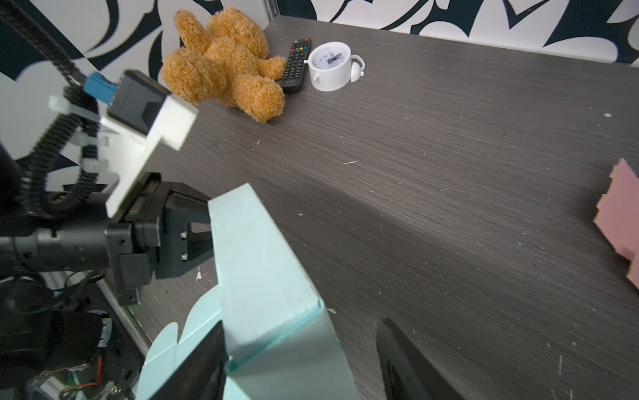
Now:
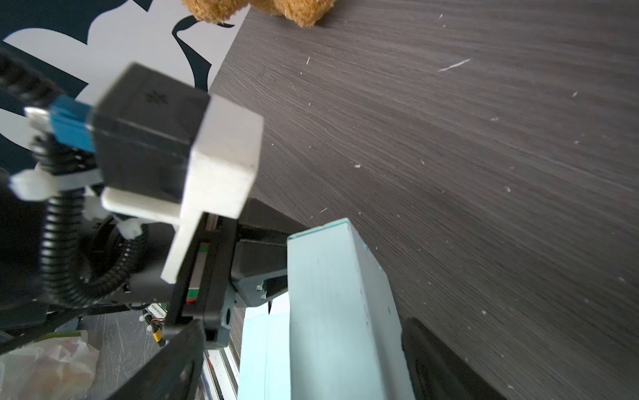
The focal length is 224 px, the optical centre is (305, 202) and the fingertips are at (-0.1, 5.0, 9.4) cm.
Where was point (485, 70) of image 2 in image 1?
[365, 167]
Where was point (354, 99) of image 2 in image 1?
[295, 172]
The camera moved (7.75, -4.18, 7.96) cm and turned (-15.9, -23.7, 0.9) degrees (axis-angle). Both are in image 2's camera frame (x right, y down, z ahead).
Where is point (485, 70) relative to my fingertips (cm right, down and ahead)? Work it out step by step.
Match in image 1: (365, 167)
Lens distortion: small, but non-square pixels can throw off triangulation
Depth by eye ≈ 18.5 cm
Right of the camera ≈ 15.0 cm
Down from the camera ≈ -10.3 cm
From the fingertips = (right, down, depth) - fingertips = (15.0, -10.3, 18.5) - (-0.1, 5.0, 9.4) = (15.1, -15.3, 9.1) cm
Between the fingers? no
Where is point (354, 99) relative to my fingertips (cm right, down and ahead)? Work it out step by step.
Match in image 1: (295, 172)
Lens distortion: small
Without the rotation = (295, 172) rotated by (15.9, 23.7, -0.9) degrees = (395, 98)
Disparity in x = 395 - 354 = 41 px
Pixels from centre = 395 - 305 = 90 px
Depth = (focal length × move right - pixels from centre × move ahead) / disparity = (224 × 7.75 - 90 × 7.96) / 41 = (1736 - 716.4) / 41 = 1019.6 / 41 = 24.9 cm
Right of the camera ≈ 5.6 cm
Down from the camera ≈ -10.7 cm
From the fingertips = (right, down, depth) - fingertips = (5.6, -10.7, 24.9) - (-0.1, 5.0, 9.4) = (5.7, -15.7, 15.5) cm
Between the fingers? no
